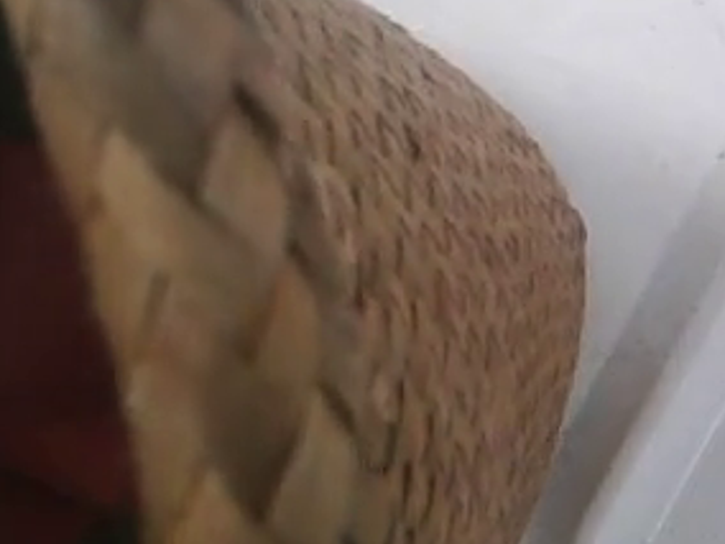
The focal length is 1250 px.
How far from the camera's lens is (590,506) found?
295 mm

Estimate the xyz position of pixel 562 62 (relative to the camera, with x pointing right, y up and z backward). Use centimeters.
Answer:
(4.8, 5.0, -29.7)

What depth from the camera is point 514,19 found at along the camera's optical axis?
11.84 inches

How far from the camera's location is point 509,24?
30.1 cm

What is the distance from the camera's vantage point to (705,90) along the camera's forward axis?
28.6cm

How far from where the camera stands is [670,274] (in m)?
0.289

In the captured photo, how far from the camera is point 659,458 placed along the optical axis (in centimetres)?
28.9

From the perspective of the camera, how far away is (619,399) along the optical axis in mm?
293

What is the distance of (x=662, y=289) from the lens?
0.289 meters

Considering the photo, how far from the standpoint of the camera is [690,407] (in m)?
0.287
